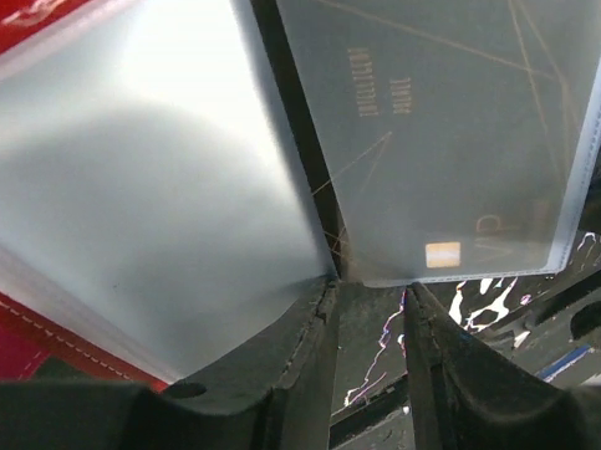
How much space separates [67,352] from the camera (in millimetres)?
115

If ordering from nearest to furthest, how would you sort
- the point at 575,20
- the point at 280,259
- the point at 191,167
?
the point at 575,20
the point at 191,167
the point at 280,259

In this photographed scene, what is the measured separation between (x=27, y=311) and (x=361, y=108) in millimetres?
72

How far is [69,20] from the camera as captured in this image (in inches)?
3.19

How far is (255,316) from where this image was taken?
13.5 cm

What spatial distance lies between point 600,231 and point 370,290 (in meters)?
0.070

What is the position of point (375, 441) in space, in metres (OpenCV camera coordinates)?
(0.035, 0.101, 0.248)

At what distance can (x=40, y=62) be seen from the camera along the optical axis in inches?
3.25

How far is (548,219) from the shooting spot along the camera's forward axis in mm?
115

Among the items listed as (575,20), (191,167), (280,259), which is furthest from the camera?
(280,259)

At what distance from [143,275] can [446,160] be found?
0.064 meters

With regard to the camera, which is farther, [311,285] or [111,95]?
[311,285]

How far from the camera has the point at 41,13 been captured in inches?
3.13

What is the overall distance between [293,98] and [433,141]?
0.028 meters

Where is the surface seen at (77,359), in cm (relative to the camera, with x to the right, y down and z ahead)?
(-4.5, 2.8, 11.8)

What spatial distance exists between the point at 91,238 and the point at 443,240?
0.243 ft

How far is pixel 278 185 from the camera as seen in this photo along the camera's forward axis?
0.373ft

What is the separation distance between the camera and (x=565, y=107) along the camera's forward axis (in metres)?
0.090

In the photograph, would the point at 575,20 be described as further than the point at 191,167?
No

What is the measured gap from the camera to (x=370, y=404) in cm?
23.5

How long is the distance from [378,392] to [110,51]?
0.566 feet

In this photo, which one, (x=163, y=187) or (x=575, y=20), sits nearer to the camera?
(x=575, y=20)

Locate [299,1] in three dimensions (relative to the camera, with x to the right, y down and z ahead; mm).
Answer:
(0, -35, 84)
